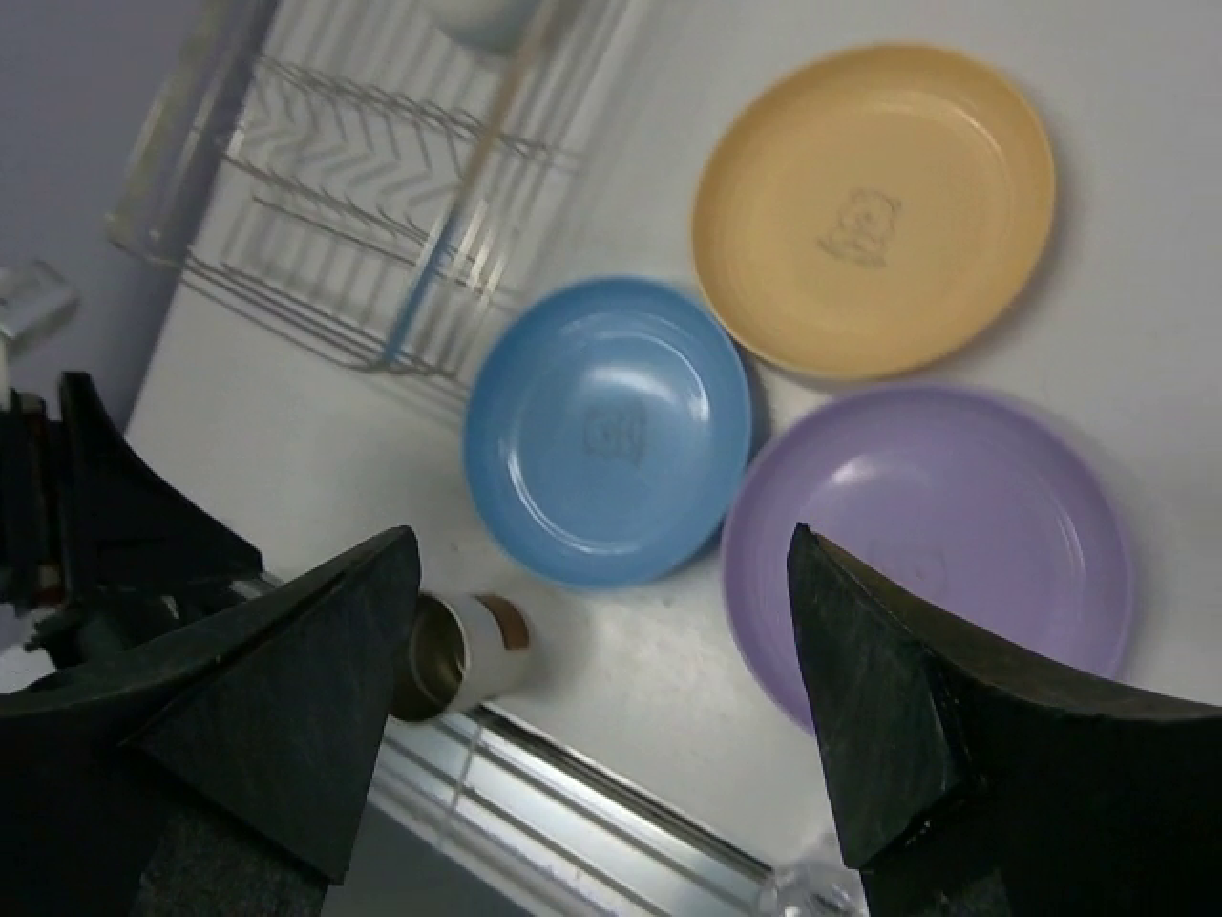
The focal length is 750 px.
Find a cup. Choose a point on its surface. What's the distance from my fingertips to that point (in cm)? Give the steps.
Where the fingertips would meet: pixel (598, 548), depth: about 14.9 cm
Cup: pixel (440, 667), depth: about 48.6 cm
Ahead = object depth - fingertip depth = 48.6 - 14.9 = 33.7 cm
Right of the fingertips: about -11.5 cm
Down from the fingertips: about 12.0 cm
Distance = sqrt(ahead^2 + right^2 + down^2) = sqrt(33.7^2 + (-11.5)^2 + 12.0^2) = 37.6 cm
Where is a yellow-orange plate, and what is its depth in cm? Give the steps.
Position in the image: (871, 218)
Edges: (694, 212), (1053, 212)
Apparent size = 1053 - 694 = 359 px
Actual size: about 20.1 cm
Distance from the camera = focal length * actual size / apparent size = 750 * 20.1 / 359 = 42.0 cm
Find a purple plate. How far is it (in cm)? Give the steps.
Position in the image: (948, 488)
Edges: (724, 580), (1113, 511)
Apparent size = sqrt((1113 - 724)^2 + (580 - 511)^2) = 395 px
Actual size: about 19.7 cm
Distance from the camera = focal length * actual size / apparent size = 750 * 19.7 / 395 = 37.4 cm
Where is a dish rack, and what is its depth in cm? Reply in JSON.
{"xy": [409, 167], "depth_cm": 60.9}
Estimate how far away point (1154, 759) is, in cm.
4.6
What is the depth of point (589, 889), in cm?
45.5
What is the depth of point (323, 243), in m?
0.634
